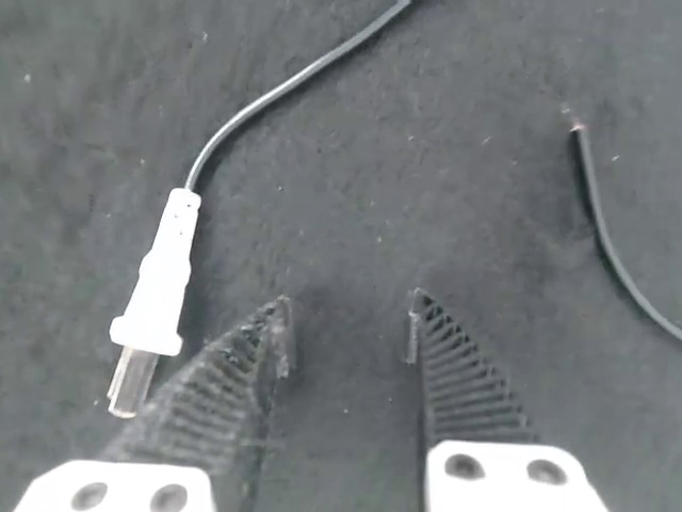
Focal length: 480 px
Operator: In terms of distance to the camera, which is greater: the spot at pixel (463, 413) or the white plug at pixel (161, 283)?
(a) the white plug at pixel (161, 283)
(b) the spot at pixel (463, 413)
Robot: (a)
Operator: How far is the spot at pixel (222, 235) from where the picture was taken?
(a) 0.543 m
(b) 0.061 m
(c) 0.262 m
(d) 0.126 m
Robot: (d)
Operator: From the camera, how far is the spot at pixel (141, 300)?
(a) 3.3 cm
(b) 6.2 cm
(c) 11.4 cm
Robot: (c)
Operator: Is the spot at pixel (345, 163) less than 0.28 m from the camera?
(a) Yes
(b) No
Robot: (a)
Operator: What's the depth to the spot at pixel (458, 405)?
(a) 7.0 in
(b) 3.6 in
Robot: (b)
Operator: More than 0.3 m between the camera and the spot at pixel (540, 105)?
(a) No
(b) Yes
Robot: (a)
